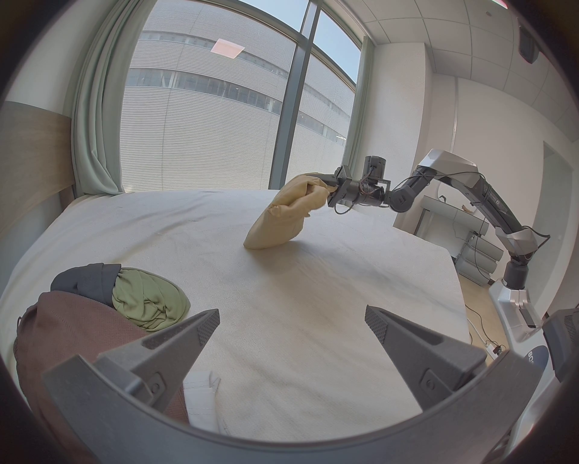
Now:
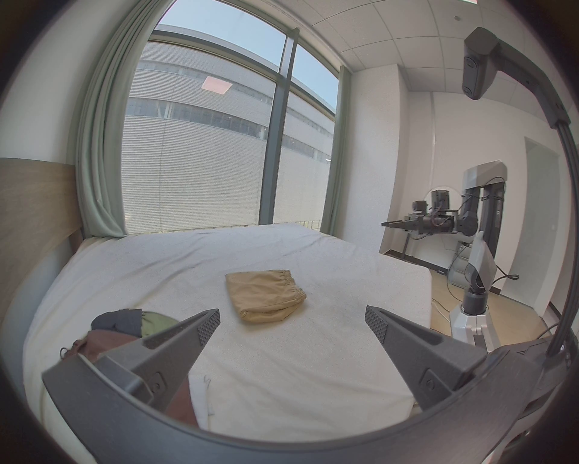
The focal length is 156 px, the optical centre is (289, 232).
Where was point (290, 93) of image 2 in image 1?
[311, 56]
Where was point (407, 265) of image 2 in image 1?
[428, 243]
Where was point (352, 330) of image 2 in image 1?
[399, 301]
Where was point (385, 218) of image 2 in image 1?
hidden
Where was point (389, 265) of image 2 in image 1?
[412, 239]
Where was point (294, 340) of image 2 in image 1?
[337, 312]
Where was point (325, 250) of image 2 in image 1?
[345, 218]
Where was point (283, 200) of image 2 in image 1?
[296, 166]
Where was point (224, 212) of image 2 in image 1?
[232, 174]
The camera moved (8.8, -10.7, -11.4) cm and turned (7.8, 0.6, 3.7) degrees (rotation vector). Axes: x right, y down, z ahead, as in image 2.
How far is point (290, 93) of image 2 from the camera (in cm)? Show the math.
Same point in image 1: (311, 56)
Lens distortion: too large to triangulate
Estimated depth ≈ 147.5 cm
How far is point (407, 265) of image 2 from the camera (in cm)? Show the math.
Same point in image 1: (428, 243)
Lens distortion: too large to triangulate
Estimated depth ≈ 94.9 cm
